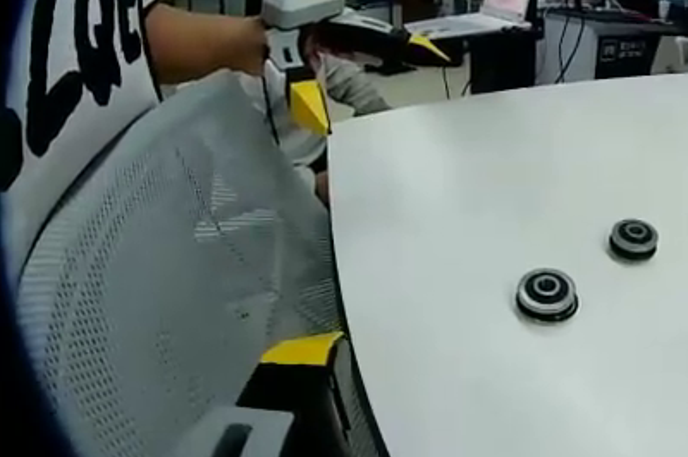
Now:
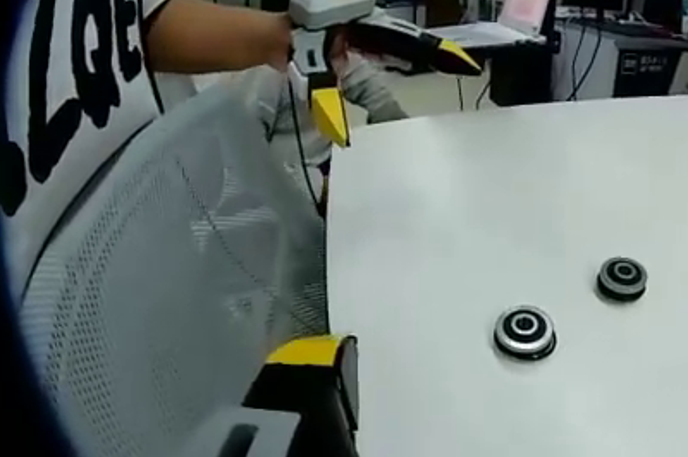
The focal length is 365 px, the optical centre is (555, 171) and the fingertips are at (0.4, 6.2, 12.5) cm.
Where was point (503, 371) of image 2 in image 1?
[527, 334]
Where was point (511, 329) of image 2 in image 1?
[534, 290]
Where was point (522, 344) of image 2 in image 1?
[545, 305]
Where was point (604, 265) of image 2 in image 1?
[615, 227]
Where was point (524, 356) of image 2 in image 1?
[547, 317]
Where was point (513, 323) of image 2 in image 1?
[535, 285]
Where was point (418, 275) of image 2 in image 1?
[428, 250]
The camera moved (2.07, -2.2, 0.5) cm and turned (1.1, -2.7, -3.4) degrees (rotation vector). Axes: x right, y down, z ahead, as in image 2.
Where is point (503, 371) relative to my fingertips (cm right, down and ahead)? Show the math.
Same point in image 1: (527, 334)
Lens distortion: too large to triangulate
Depth by eye ≈ 22.3 cm
Right of the camera ≈ -3.6 cm
Down from the camera ≈ 13.8 cm
Offset = (right, down, depth) − fingertips = (-3.6, 13.8, 22.3) − (0.4, 6.2, 12.5) = (-4.0, 7.6, 9.8) cm
Would the fingertips close on that exact spot? no
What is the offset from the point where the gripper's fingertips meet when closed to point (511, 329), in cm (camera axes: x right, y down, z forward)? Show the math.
Same point in image 1: (534, 290)
Lens distortion: small
With the camera's turn undone = (534, 290) rotated by (-1.1, 2.7, 3.4) degrees = (544, 297)
Shift in x = 544 − 511 = 33 px
Pixels from centre = 544 − 555 = -11 px
Depth = (focal length × move right − pixels from centre × move ahead) / shift = (365 × 2.07 − (-11) × 0.5) / 33 = (755.55 − (-5.5)) / 33 = 761.05 / 33 = 23.1 cm
Right of the camera ≈ -3.0 cm
Down from the camera ≈ 10.7 cm
Offset = (right, down, depth) − fingertips = (-3.0, 10.7, 23.1) − (0.4, 6.2, 12.5) = (-3.4, 4.5, 10.6) cm
Would the fingertips close on that exact spot? no
